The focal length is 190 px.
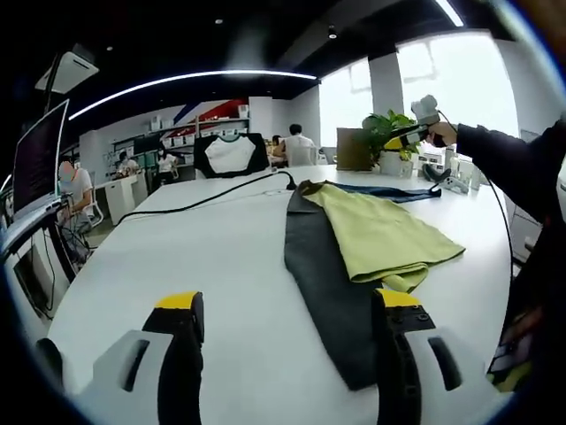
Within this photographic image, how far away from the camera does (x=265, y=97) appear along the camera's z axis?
15.279ft

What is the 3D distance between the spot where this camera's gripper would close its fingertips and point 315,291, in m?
0.056

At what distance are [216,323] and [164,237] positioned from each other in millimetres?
229

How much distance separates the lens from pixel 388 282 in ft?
0.530

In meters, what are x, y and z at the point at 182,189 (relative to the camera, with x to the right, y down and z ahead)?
(-0.457, -0.089, 0.705)

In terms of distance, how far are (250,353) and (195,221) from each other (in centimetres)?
31.2

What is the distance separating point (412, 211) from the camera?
1.207ft

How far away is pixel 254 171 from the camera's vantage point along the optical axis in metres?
1.107

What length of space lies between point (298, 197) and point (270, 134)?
4966mm

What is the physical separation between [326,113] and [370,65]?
5.534ft

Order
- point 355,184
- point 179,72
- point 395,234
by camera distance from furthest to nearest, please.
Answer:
point 179,72
point 355,184
point 395,234

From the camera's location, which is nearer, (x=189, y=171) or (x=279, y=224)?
(x=279, y=224)

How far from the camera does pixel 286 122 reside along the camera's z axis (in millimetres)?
5056

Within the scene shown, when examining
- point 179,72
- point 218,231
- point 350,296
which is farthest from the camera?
point 179,72

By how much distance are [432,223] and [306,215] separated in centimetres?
26.6

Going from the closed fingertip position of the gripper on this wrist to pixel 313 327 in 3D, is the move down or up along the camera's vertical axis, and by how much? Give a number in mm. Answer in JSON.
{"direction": "down", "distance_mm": 43}

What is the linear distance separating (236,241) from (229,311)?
13.9cm

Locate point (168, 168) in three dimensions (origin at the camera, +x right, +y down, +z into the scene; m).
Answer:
(-2.980, -1.035, 3.830)

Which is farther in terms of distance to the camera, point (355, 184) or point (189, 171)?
point (189, 171)

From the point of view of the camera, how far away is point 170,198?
56.8cm

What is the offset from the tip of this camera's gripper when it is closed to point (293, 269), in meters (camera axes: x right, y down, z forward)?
(0.007, 0.015, 0.076)

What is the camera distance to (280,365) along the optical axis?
96mm

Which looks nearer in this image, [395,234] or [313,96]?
[395,234]

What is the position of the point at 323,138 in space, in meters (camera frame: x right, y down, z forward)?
(0.808, -1.694, 4.111)

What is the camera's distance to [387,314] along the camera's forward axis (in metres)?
0.073

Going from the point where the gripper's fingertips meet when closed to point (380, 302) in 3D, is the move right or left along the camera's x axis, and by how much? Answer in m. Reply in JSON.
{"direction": "right", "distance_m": 0.055}

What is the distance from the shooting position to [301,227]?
1.023 ft
